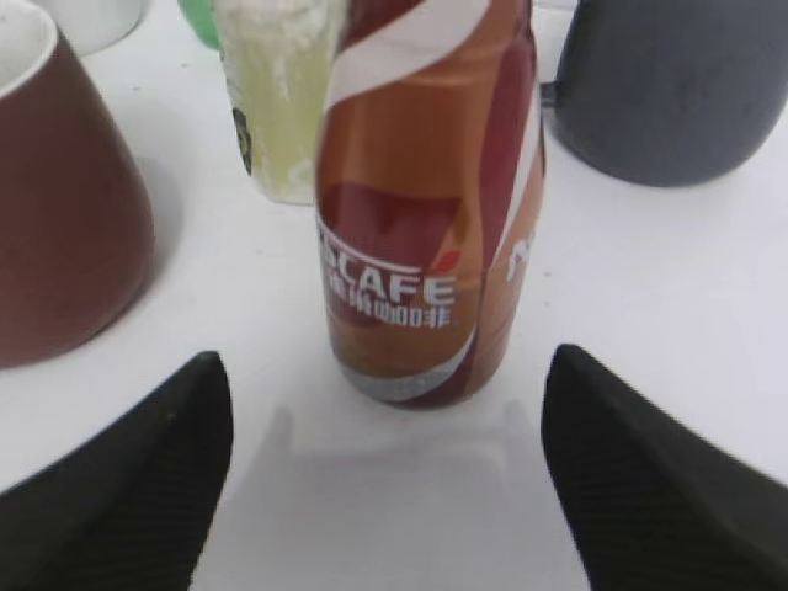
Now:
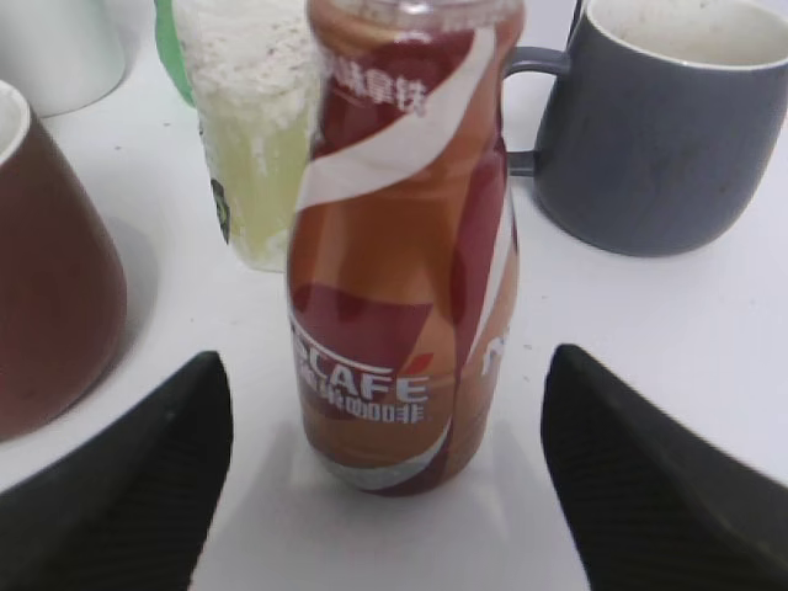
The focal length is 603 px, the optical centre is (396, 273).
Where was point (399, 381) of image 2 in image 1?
[427, 281]
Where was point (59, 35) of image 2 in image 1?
out of view
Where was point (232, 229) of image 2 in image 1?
[254, 160]
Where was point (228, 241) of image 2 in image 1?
[250, 174]
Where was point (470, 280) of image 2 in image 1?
[499, 174]
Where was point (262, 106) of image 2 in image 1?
[284, 24]
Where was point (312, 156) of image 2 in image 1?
[341, 48]
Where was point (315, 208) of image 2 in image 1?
[345, 102]
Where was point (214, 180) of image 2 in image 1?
[236, 109]
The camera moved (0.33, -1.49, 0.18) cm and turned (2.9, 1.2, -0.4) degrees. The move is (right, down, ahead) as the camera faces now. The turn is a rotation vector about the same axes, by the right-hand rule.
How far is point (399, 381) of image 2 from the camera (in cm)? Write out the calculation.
In image 1: (427, 281)
Lens distortion: small
Without the rotation = (427, 281) rotated by (-2.9, -1.2, 0.4) degrees = (414, 312)
Disparity in y = 312 - 381 = -69 px
Pixels from centre = 312 - 273 = 39 px
Depth = (focal length · move down - pixels from centre · move ahead) / disparity = (603 · (-1.49) - 39 · 0.18) / (-69) = (-898.47 - 7.02) / (-69) = -905.49 / (-69) = 13.1 cm
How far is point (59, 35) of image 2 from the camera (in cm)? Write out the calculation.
In image 1: out of view, so can't triangulate
Depth by eye ≈ 29.9 cm
